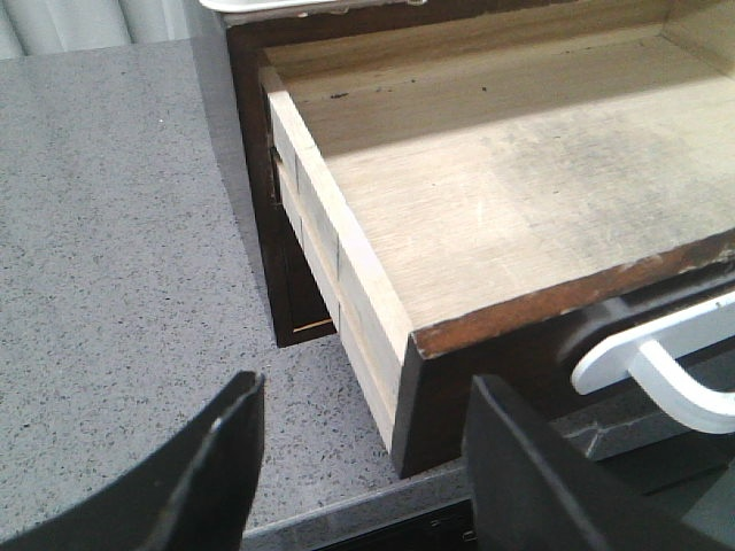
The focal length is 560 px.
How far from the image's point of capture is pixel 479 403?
105 mm

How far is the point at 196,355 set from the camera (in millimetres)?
370

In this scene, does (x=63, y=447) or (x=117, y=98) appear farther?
(x=117, y=98)

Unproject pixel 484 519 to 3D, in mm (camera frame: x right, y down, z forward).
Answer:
(21, 48, 102)

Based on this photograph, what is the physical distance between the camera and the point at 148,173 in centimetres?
51.6

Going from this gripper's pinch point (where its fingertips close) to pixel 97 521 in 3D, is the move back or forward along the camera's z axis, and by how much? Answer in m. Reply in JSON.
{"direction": "back", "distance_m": 0.053}

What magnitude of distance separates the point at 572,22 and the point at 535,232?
184 millimetres

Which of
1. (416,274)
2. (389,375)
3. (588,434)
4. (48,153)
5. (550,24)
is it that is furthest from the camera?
(48,153)

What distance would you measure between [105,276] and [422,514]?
27.8 centimetres

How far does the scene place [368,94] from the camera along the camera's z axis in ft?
1.127

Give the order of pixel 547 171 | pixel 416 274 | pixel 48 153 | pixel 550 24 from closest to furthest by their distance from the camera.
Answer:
pixel 416 274, pixel 547 171, pixel 550 24, pixel 48 153

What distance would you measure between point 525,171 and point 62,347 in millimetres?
311

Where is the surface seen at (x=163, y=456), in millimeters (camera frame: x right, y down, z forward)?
(-28, 28, 79)

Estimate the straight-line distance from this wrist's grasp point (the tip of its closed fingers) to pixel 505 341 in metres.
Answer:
0.055

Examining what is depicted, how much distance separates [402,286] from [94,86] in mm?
532

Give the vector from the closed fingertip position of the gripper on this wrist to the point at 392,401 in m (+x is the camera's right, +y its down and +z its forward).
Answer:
(0.008, 0.015, 0.066)

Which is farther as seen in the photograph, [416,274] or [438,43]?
[438,43]

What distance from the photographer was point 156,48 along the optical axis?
27.75 inches

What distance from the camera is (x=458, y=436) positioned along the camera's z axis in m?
0.186

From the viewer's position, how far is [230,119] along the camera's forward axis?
296mm

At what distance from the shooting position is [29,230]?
0.458 m

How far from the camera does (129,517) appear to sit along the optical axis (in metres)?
0.065

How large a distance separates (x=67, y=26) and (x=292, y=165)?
0.588 m

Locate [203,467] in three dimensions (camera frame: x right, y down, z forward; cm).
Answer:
(-2.2, 2.9, 7.7)

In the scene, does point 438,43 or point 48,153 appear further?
point 48,153

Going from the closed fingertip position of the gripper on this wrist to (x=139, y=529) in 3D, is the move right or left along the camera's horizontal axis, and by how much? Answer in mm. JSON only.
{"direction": "left", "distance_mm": 24}
